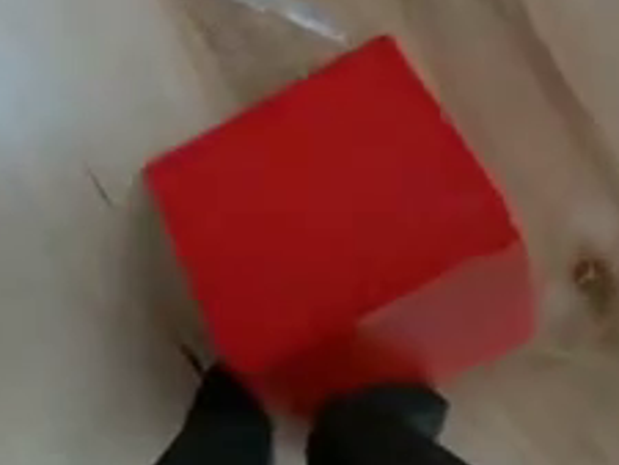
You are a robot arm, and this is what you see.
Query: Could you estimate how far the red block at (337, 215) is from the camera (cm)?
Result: 9.0
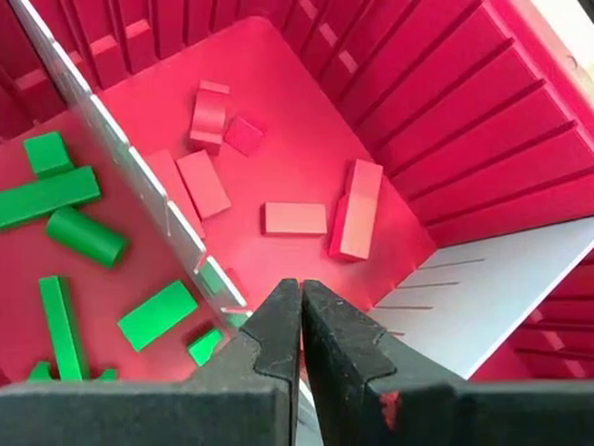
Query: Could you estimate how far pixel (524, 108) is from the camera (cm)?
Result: 28.0
